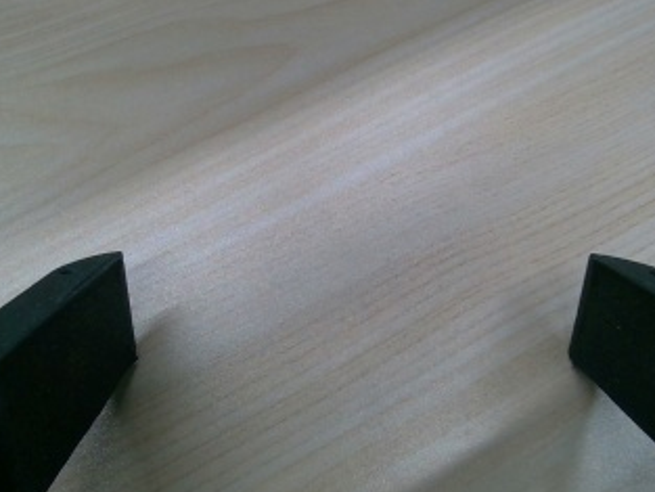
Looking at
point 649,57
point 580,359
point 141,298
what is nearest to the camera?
point 580,359

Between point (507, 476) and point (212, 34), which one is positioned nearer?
point (507, 476)

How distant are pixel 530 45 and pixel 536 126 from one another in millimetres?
46

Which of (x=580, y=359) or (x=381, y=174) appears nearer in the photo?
(x=580, y=359)

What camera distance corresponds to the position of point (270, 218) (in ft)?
0.500

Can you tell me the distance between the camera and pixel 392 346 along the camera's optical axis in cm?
13.6

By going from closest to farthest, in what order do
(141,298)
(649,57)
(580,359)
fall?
1. (580,359)
2. (141,298)
3. (649,57)

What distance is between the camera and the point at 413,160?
166 mm

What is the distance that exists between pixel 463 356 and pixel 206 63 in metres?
0.147

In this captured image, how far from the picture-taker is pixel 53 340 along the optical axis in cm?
6.9

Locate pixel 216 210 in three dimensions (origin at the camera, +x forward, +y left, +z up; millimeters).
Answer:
(153, 38, 12)

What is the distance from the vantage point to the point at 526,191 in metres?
0.163

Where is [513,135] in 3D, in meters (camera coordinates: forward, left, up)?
(0.174, -0.070, 0.042)

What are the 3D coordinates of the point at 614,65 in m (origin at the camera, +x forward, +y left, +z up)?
(0.195, -0.121, 0.076)

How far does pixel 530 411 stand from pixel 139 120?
0.538 ft

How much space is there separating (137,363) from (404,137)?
0.120 m

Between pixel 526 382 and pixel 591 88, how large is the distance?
0.127 m

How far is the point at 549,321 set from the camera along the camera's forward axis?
14.2cm

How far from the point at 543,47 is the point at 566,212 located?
0.272 ft

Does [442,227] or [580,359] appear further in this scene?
[442,227]

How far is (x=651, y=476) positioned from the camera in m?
0.125

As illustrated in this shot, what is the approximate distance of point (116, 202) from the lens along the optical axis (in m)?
0.153

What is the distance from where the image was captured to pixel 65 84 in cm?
17.5
